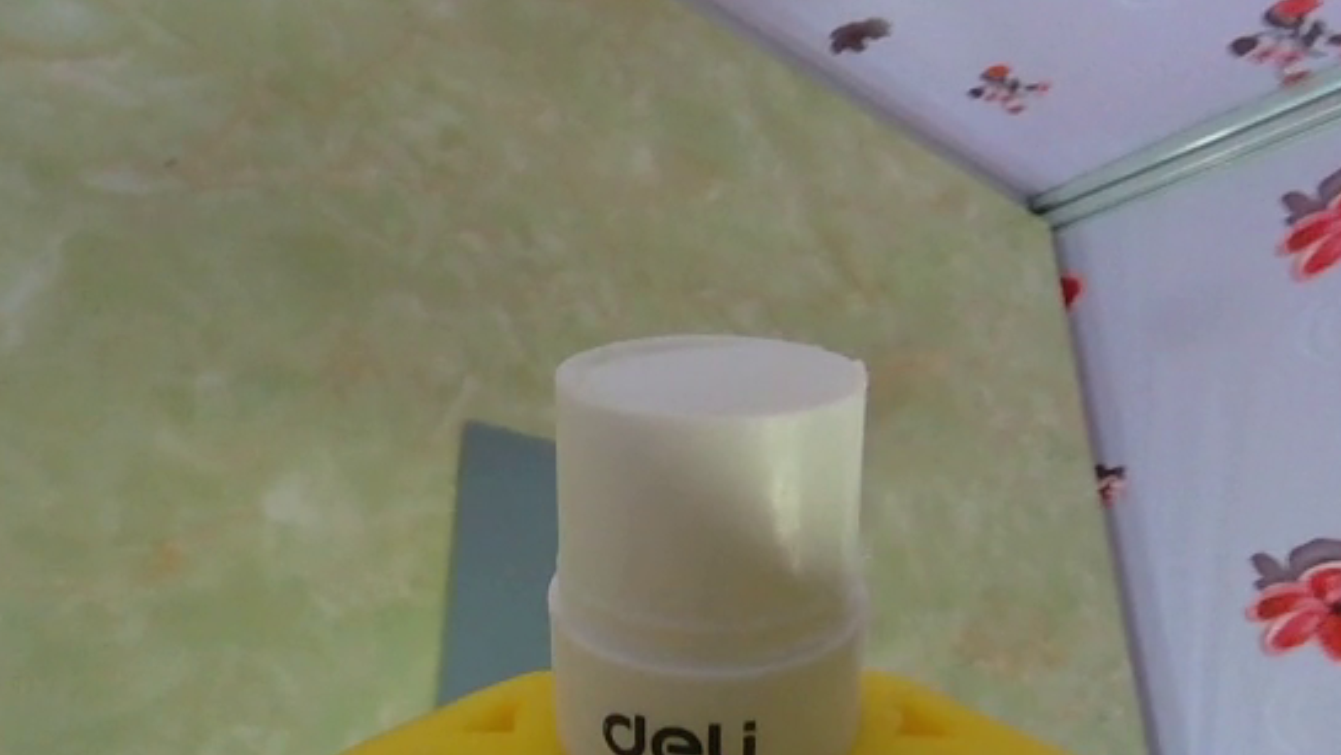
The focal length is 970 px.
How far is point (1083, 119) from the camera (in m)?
0.753
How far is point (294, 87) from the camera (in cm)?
36.4
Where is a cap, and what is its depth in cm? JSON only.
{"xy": [707, 446], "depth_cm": 6.1}
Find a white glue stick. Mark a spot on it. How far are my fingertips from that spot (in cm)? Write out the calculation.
Where the fingertips would meet: pixel (705, 672), depth ≈ 9.5 cm
White glue stick: pixel (707, 586), depth ≈ 6.4 cm
Ahead = object depth - fingertip depth = 6.4 - 9.5 = -3.1 cm
Right of the fingertips ≈ 0.0 cm
Down from the fingertips ≈ -1.6 cm
Straight-line distance = √(ahead² + right² + down²) = √((-3.1)² + 0.0² + (-1.6)²) = 3.5 cm
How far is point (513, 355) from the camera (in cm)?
40.1
